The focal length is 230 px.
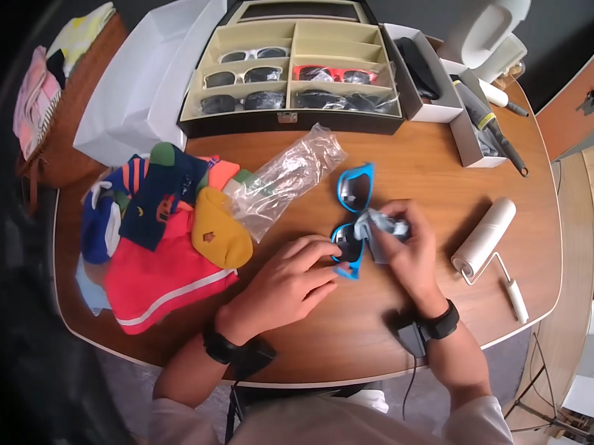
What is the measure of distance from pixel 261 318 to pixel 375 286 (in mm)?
164

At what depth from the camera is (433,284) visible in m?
0.241

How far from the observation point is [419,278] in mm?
239

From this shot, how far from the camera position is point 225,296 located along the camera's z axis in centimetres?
31.1

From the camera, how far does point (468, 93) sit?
0.930 ft

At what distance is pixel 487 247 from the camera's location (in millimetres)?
257

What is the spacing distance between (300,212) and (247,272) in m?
0.110

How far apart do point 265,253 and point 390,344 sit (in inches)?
9.06

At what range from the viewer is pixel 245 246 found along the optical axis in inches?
11.89

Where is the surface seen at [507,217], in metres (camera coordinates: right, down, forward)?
(0.344, -0.010, 0.259)

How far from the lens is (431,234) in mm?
237

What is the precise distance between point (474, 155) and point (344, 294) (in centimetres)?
31.1

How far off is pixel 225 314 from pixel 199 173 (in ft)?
0.584

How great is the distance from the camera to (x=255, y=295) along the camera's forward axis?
0.249 metres

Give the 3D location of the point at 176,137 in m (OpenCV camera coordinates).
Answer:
(-0.183, -0.124, 0.291)

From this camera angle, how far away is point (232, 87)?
0.993 ft

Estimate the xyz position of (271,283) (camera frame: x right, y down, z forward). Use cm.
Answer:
(-2.9, 6.7, 24.8)

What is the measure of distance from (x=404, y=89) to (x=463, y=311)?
15.39 inches
